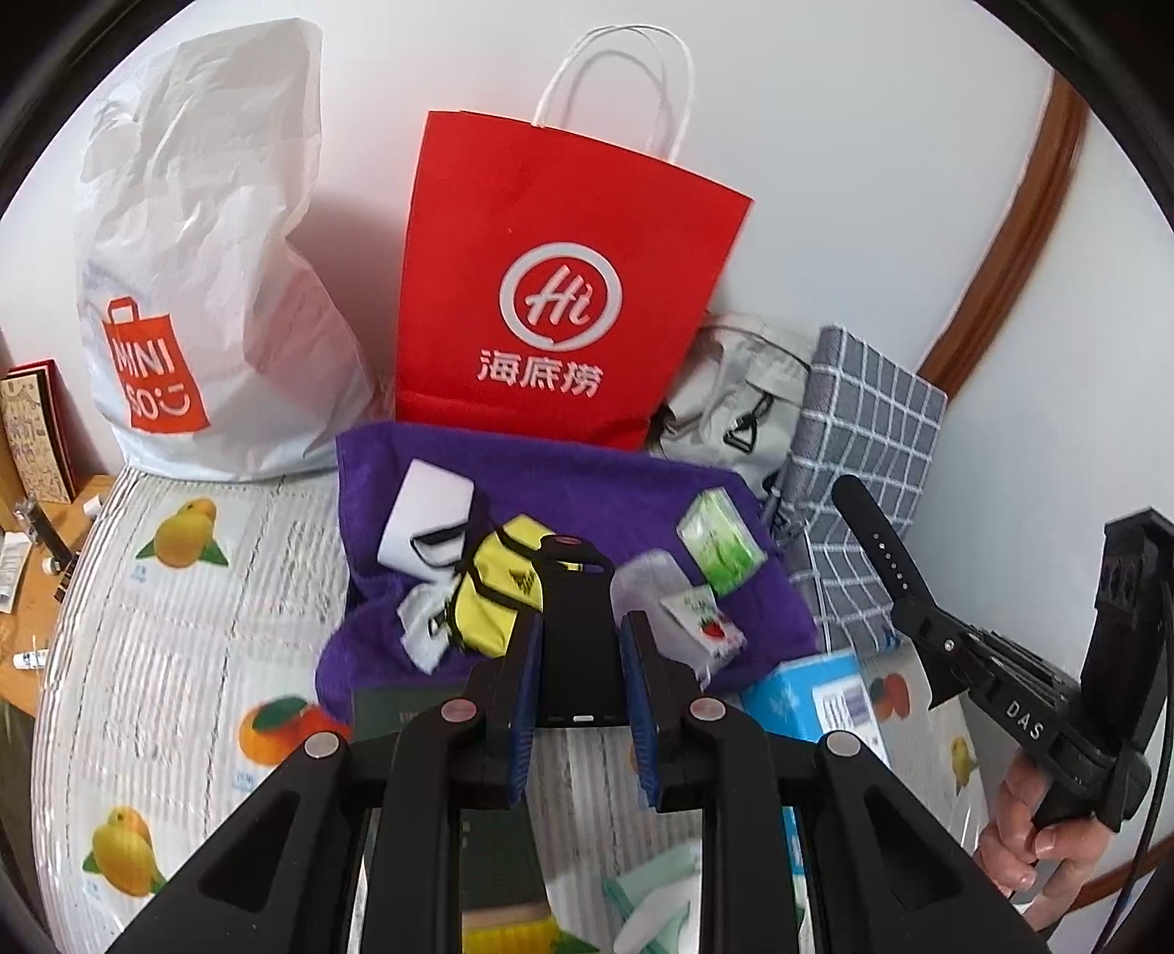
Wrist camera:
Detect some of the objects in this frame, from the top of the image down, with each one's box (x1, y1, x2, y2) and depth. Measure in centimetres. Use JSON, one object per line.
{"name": "red paper bag", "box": [395, 112, 751, 448], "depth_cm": 28.2}
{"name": "gray plaid fabric box", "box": [764, 327, 947, 655], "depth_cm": 36.2}
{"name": "purple cloth", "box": [316, 422, 817, 722], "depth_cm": 39.6}
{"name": "green tissue pack", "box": [677, 489, 767, 597], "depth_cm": 35.6}
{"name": "yellow pouch", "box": [448, 514, 553, 658], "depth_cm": 27.6}
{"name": "blue tissue box", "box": [740, 649, 889, 874], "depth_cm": 25.3}
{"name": "dark green book", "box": [353, 687, 549, 927], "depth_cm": 14.3}

